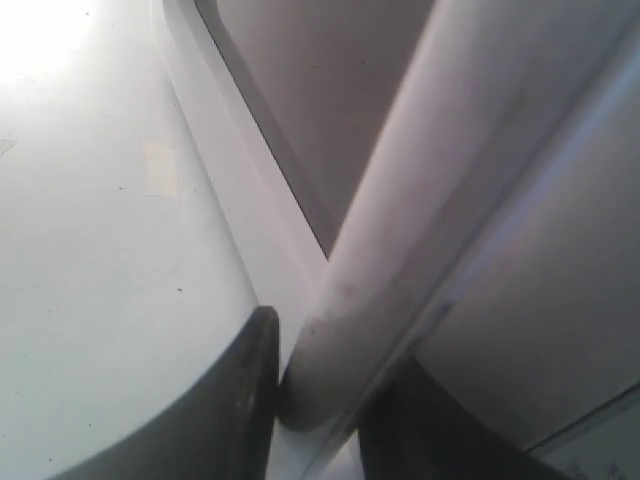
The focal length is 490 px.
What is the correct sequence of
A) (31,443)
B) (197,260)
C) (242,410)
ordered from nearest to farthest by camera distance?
(242,410) < (31,443) < (197,260)

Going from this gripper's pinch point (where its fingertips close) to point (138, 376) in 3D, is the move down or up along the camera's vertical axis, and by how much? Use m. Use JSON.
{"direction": "down", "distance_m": 0.037}

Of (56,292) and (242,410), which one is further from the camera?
(56,292)

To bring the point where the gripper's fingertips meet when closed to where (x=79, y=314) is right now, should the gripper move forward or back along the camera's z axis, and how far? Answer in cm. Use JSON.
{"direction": "forward", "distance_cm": 11.2}

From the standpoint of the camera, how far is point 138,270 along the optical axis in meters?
0.257

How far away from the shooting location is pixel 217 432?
6.7 cm

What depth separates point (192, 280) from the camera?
261 millimetres

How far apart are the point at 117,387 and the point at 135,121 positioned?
0.193 metres

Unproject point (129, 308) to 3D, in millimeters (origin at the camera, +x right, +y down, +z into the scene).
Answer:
(-92, 43, 241)

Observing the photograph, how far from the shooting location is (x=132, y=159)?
1.026 feet

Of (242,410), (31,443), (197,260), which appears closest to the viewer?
(242,410)

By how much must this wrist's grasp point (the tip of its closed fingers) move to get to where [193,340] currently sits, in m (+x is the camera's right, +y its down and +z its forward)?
(-0.059, 0.025, 0.117)

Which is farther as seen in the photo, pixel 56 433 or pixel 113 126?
pixel 113 126

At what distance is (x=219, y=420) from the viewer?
0.069 metres

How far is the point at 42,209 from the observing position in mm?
267

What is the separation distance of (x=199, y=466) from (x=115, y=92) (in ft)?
1.140

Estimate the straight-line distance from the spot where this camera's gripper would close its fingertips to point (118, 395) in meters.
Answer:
0.131

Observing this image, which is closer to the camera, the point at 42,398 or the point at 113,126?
the point at 42,398

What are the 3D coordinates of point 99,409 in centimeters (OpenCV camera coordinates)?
(-9.0, 7.8, 20.5)

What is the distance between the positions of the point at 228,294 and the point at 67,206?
0.103 metres

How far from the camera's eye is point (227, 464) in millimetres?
60

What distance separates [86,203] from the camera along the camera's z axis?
0.914 feet

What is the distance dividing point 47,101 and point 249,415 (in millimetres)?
325

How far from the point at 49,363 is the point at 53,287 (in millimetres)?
40

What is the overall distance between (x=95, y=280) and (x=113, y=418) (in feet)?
0.236

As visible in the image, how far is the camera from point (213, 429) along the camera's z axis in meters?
0.068

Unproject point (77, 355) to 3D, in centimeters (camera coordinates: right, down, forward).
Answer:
(-10.6, 5.9, 21.8)
